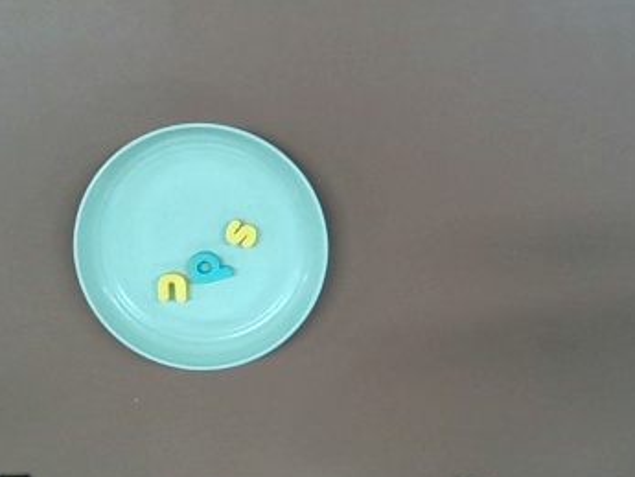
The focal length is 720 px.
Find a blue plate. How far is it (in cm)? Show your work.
Pixel: (159, 205)
Edges: (74, 246), (326, 246)
Size in the image = 326 - 74 = 252 px
True size ≈ 19.9 cm
Depth = focal length * true size / size in the image = 720 * 19.9 / 252 = 56.9 cm
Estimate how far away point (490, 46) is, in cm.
55.8
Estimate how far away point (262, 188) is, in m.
0.570
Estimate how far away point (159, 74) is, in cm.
55.6
